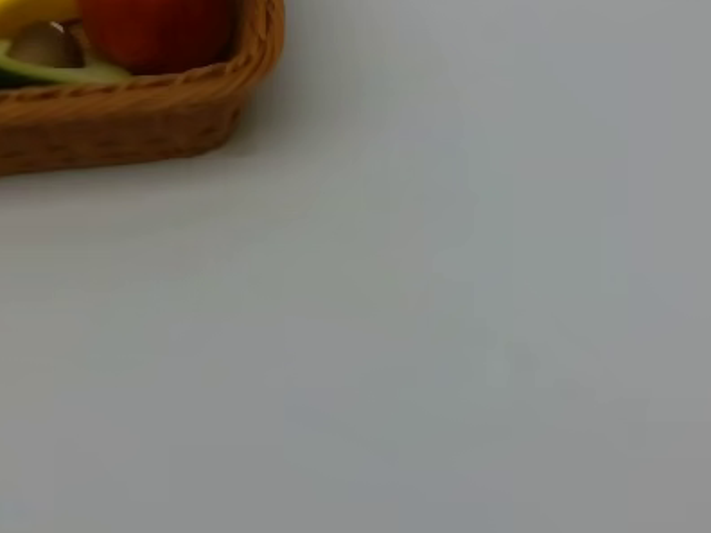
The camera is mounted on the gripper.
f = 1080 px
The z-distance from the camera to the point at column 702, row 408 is 43.2 centimeters.
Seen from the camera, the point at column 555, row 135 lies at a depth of 53.8 centimeters.
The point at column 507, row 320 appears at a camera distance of 46.5 centimeters.
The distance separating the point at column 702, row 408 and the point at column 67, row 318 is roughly 26.8 centimeters.
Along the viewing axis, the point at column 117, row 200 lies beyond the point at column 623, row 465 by 10.8 centimeters.
